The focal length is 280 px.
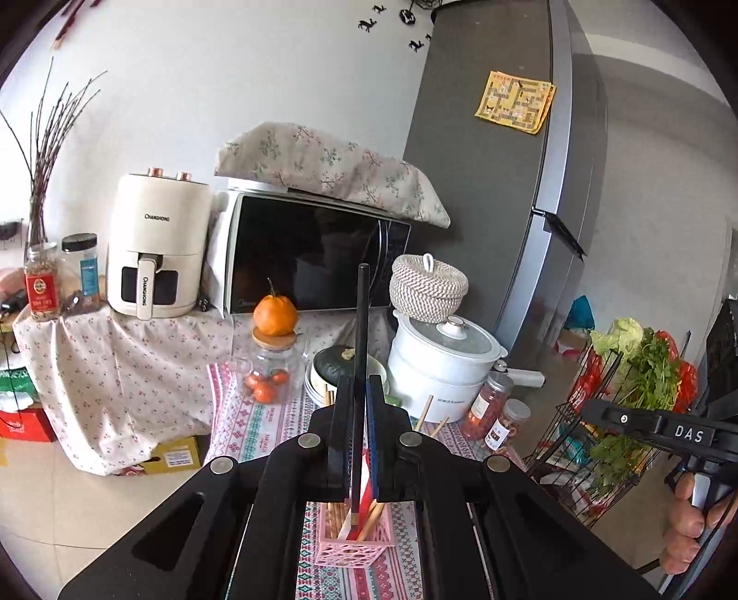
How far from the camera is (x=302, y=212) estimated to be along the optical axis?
55.0 cm

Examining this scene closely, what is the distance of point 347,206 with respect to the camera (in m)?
0.61

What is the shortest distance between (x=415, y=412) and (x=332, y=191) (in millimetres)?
487

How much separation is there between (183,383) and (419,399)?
550 millimetres

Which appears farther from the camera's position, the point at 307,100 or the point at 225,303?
the point at 307,100

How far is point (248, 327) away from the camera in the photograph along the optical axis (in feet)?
2.04

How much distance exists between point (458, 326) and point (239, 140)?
549 mm

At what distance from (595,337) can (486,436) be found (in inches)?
12.00

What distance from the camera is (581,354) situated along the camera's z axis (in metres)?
2.11

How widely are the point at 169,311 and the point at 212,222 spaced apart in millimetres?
226

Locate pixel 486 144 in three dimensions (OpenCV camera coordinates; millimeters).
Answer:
(390, -517, 705)

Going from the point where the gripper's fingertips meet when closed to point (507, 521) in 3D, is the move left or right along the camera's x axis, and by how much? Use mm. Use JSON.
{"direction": "right", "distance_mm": 35}

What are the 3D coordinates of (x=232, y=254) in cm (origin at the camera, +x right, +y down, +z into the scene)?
(-24.6, -11.0, 49.9)

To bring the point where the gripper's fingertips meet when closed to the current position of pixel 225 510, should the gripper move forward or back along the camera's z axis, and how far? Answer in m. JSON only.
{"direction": "back", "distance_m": 0.079}

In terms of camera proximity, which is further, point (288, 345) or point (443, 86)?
point (443, 86)

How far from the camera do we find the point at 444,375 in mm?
505

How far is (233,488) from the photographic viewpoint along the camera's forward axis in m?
0.06

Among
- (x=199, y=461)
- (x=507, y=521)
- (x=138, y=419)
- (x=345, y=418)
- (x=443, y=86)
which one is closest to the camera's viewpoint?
(x=507, y=521)

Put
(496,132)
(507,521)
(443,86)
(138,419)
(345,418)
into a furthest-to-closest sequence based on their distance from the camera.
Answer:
(443,86) > (496,132) > (138,419) > (345,418) > (507,521)

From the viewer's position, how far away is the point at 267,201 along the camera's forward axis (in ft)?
1.61

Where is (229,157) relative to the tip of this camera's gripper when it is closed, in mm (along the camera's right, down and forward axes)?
(-208, -281, 238)

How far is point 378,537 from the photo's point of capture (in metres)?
0.25

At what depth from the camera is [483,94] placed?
2.186 feet

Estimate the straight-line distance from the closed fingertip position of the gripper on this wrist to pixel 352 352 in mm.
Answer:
408

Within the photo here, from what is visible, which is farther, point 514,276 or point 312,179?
point 514,276

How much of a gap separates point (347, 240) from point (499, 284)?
0.44m

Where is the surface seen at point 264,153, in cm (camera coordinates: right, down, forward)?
(-16.6, -27.4, 41.8)
